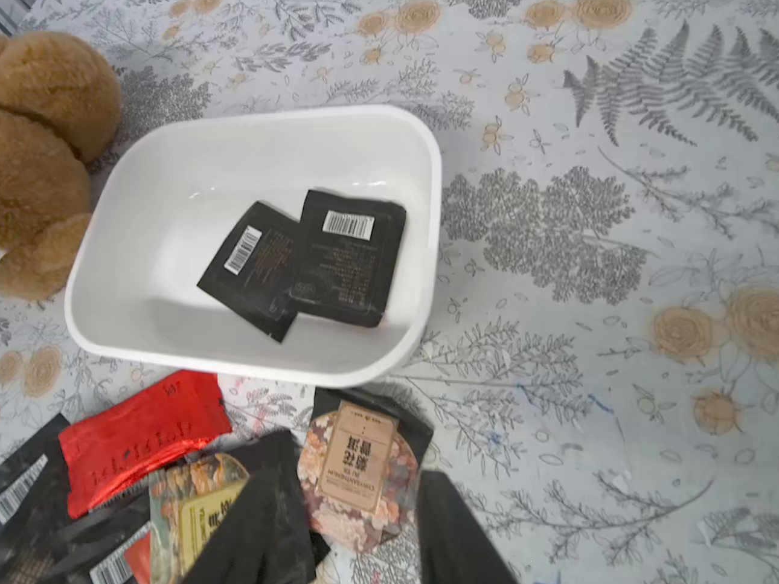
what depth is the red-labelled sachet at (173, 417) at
Roughly 26.4 cm from the viewpoint.

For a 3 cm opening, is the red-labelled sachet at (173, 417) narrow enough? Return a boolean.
False

